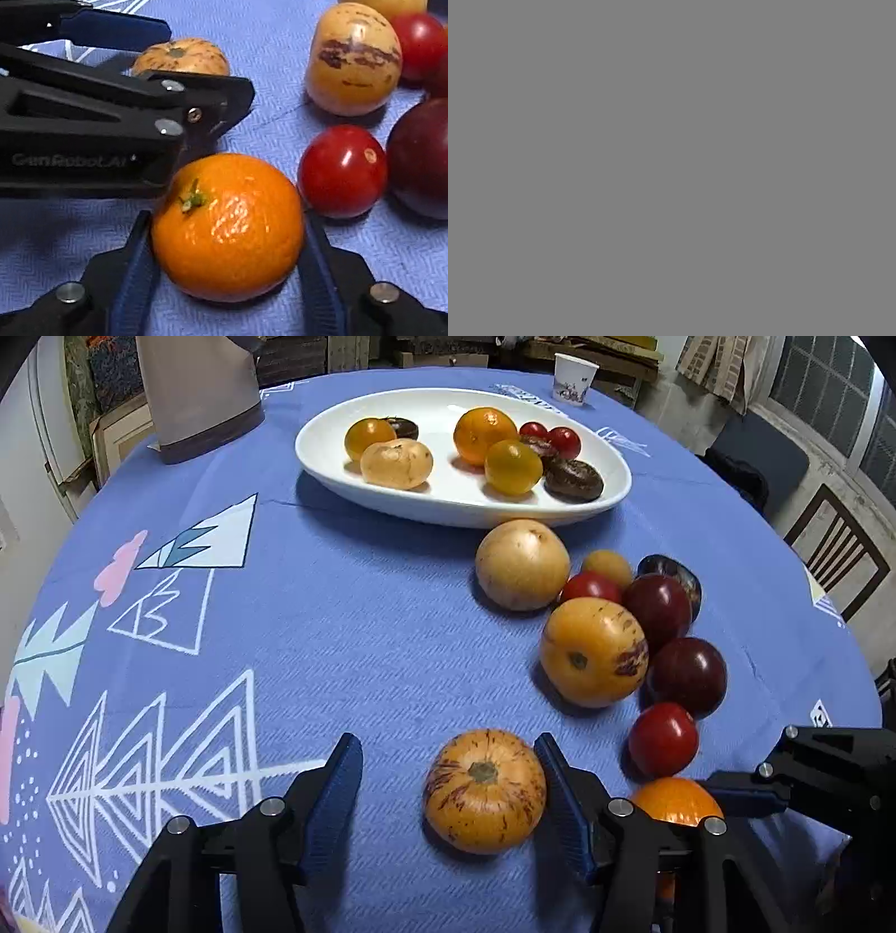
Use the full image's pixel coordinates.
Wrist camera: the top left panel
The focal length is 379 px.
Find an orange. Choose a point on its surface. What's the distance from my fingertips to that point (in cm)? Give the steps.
Where the fingertips would meet: at (228, 232), depth: about 12.9 cm
Orange: at (229, 228), depth: about 9.5 cm
Ahead = object depth - fingertip depth = 9.5 - 12.9 = -3.4 cm
Right of the fingertips: about 0.0 cm
Down from the fingertips: about -1.1 cm
Straight-line distance = sqrt(ahead^2 + right^2 + down^2) = sqrt((-3.4)^2 + 0.0^2 + (-1.1)^2) = 3.6 cm
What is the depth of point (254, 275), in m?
0.095
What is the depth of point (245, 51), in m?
0.184
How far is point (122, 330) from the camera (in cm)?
7.3
